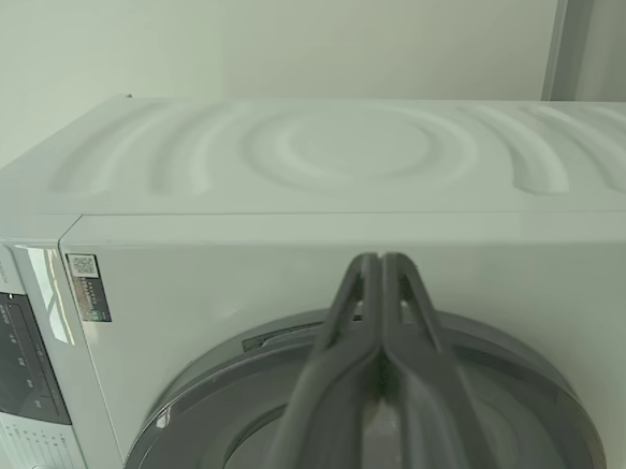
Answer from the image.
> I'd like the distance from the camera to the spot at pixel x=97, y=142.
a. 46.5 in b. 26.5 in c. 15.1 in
b
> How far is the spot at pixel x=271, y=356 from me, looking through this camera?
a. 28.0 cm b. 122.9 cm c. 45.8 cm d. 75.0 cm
c
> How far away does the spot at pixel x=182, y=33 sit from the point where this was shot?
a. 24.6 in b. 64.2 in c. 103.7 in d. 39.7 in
d
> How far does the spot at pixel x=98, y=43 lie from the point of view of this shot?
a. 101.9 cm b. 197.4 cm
a
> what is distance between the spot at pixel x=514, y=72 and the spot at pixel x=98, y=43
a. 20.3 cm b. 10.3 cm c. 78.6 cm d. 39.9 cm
c
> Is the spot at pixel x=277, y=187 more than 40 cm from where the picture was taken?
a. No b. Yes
b
